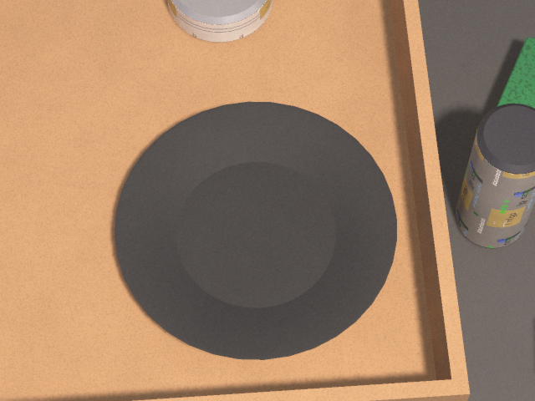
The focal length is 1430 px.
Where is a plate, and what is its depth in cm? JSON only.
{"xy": [256, 230], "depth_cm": 106.4}
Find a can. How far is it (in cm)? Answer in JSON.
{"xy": [499, 178], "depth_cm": 95.8}
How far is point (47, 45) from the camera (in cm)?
113.7
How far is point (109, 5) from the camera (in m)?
1.153
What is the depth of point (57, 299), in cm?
104.6
